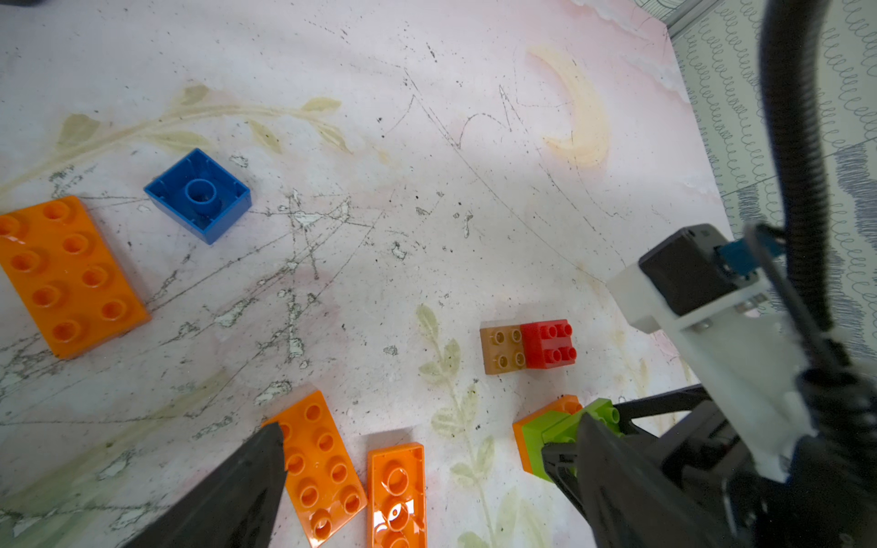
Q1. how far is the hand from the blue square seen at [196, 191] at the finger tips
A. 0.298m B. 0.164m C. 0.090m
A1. B. 0.164m

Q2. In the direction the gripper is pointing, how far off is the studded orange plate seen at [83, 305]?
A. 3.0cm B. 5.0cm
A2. B. 5.0cm

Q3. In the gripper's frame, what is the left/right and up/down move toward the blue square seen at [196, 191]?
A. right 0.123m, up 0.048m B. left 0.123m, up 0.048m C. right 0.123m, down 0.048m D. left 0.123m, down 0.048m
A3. B. left 0.123m, up 0.048m

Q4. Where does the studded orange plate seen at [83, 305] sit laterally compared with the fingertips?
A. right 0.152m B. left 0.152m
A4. B. left 0.152m

